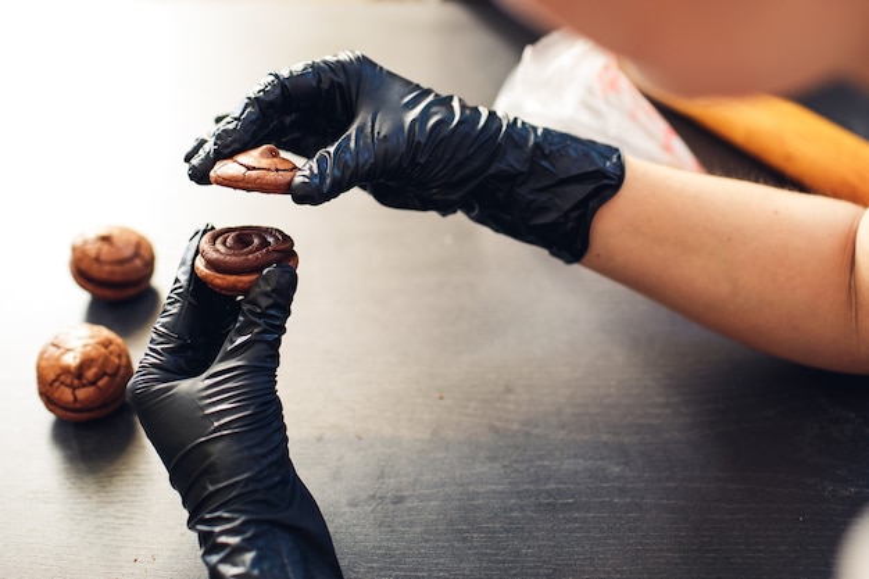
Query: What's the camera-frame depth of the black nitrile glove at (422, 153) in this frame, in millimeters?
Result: Approximately 549mm
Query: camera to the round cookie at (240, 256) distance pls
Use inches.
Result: Approximately 19.8in
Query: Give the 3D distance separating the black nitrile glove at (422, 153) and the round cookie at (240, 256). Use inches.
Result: Approximately 4.2in
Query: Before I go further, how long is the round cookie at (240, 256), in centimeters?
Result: Approximately 4.6cm
